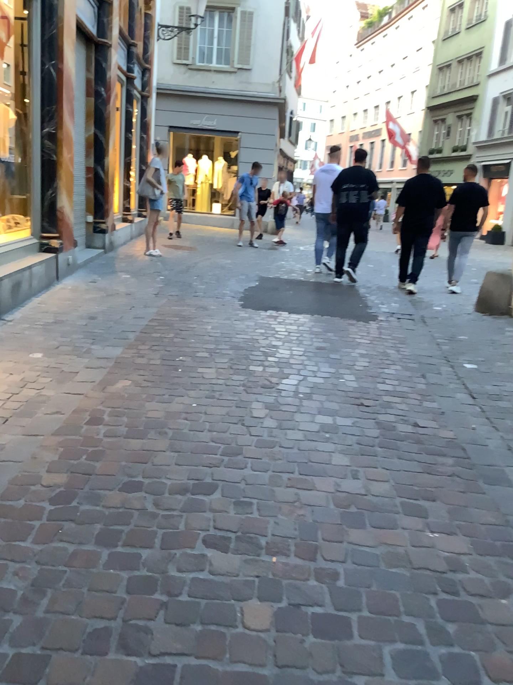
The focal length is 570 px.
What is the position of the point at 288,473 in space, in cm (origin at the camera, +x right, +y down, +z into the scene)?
(14, 60, 246)

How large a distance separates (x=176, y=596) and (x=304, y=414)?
1.54 m

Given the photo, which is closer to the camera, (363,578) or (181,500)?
(363,578)

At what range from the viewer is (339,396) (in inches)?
135

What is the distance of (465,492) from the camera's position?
244 centimetres

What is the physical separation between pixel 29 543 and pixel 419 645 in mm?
1261

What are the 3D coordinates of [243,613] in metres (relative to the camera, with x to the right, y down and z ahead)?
(-0.04, 0.80, 1.64)

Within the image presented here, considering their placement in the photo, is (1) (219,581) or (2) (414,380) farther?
(2) (414,380)

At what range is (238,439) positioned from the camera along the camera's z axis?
2.76 meters

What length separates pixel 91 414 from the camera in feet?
9.66

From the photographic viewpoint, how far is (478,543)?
2.08m

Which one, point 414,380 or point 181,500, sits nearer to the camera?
point 181,500

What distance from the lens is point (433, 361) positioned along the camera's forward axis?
4.36m

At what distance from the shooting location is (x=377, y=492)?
7.75ft

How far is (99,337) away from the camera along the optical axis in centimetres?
431

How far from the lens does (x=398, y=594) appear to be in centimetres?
176

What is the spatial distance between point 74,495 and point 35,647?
0.75 m

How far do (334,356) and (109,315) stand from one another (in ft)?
6.61

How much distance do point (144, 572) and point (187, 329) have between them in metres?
2.99

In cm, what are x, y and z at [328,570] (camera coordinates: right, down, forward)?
(24, 76, 186)

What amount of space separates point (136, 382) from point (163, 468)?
108 centimetres

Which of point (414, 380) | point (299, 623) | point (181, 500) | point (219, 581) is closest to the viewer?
point (299, 623)

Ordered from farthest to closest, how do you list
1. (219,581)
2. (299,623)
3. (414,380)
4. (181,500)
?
(414,380), (181,500), (219,581), (299,623)
